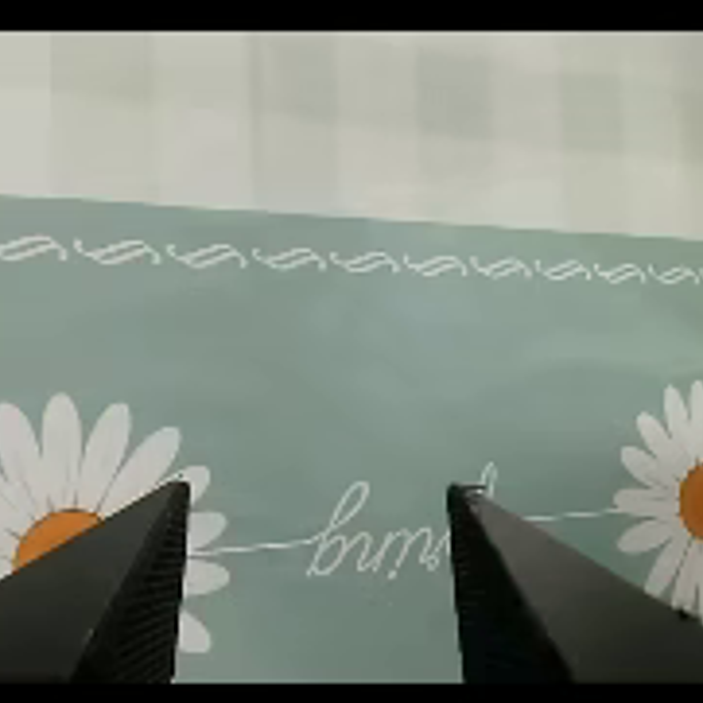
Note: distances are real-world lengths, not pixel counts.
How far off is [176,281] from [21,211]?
0.062 m

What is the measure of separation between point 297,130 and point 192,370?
11.1 centimetres

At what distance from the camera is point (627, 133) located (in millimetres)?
472

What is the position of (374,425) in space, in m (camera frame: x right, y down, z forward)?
(0.010, 0.031, 0.395)

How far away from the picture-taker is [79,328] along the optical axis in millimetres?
343

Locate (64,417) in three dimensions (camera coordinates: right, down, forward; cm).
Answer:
(-10.5, 2.4, 33.8)

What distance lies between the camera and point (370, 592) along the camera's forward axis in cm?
38.7

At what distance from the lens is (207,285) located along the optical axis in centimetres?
36.7

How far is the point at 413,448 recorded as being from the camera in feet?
1.319

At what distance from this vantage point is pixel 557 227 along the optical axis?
0.448 metres

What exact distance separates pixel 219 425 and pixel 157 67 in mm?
142

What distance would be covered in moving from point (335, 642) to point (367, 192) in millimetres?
189

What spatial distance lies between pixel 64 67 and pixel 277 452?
0.551 feet

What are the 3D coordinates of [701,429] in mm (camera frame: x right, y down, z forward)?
(178, 40, 478)

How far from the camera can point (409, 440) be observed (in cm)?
40.2

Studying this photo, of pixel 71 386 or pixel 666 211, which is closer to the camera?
pixel 71 386

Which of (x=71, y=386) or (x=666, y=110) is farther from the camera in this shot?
(x=666, y=110)

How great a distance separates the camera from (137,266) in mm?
355

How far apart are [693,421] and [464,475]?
0.462 ft

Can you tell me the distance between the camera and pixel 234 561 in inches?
14.23
